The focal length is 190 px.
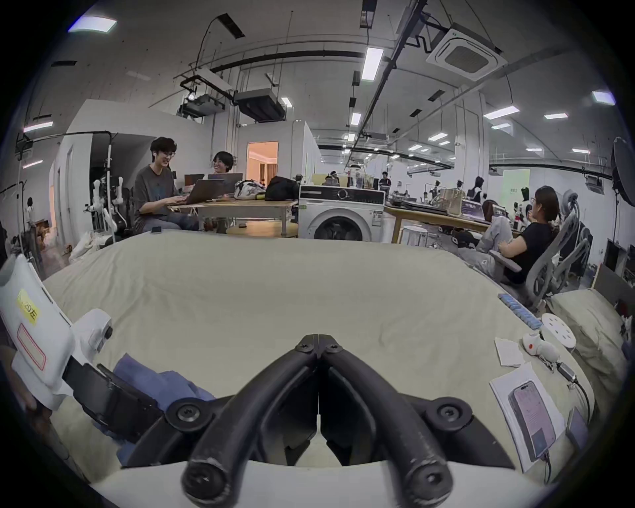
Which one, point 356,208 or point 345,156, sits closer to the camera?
point 356,208

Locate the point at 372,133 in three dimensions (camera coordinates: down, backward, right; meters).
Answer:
(-5.218, -6.856, 2.391)

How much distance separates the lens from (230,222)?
176.3 cm

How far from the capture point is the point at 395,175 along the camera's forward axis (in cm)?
708.5

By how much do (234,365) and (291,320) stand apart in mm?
150

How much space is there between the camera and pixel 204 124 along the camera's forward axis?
439.9 cm

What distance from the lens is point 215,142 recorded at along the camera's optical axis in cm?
471.7

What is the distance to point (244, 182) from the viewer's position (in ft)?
4.064

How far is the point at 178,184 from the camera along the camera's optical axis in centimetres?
395.8

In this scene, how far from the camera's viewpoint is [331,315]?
15.47 inches

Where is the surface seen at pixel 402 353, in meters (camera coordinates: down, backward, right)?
(0.180, -0.288, 0.153)

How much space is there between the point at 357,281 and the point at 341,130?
331.45 inches

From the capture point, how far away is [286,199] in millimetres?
1224

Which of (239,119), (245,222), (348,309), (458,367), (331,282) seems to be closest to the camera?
(458,367)

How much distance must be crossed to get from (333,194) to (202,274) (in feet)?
3.125

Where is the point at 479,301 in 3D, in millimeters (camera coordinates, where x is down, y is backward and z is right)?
(150, -435, 510)

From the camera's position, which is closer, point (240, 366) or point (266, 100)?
point (240, 366)

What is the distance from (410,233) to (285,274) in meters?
2.039

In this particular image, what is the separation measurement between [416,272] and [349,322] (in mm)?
411

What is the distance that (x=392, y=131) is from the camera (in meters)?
6.953

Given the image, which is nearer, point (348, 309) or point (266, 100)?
point (348, 309)

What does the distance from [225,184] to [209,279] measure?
1.131 metres

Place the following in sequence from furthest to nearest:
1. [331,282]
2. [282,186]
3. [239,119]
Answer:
1. [239,119]
2. [282,186]
3. [331,282]
